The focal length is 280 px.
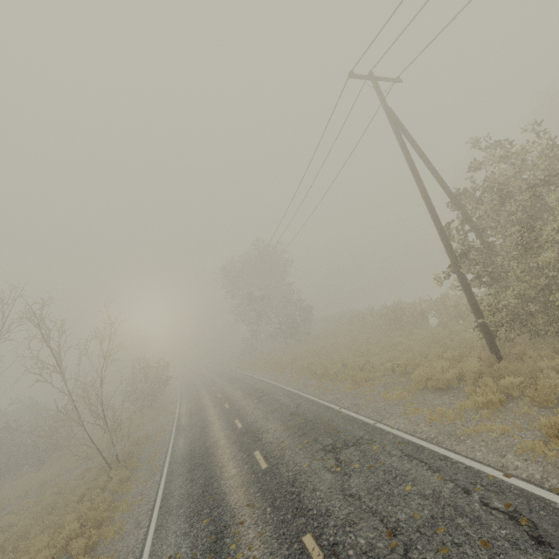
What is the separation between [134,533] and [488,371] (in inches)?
489

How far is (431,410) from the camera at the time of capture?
8672 millimetres

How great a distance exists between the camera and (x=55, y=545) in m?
9.73

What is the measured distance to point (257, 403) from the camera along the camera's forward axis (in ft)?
54.4

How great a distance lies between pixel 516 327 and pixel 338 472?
854cm

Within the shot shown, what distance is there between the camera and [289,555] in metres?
5.36

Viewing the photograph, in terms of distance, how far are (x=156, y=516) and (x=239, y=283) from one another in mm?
29449

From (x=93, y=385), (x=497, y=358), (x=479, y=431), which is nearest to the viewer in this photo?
(x=479, y=431)

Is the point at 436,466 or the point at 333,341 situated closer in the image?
the point at 436,466

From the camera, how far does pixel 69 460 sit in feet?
73.5

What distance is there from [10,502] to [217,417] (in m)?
16.2

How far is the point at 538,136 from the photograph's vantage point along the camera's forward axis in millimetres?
9797

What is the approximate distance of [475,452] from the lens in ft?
20.9

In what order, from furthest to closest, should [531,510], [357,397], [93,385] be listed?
[93,385] > [357,397] > [531,510]

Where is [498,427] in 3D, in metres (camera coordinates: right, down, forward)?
(5.33, 3.61, 6.81)

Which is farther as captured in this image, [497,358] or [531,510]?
[497,358]

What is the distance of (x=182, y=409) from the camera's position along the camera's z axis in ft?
80.2

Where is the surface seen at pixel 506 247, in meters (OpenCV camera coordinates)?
(8.36, -1.18, 10.31)

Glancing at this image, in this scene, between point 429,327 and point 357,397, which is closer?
point 357,397

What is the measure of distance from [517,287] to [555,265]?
4.89 feet

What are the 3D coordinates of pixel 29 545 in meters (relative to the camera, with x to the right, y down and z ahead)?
(-9.09, 9.66, 10.15)
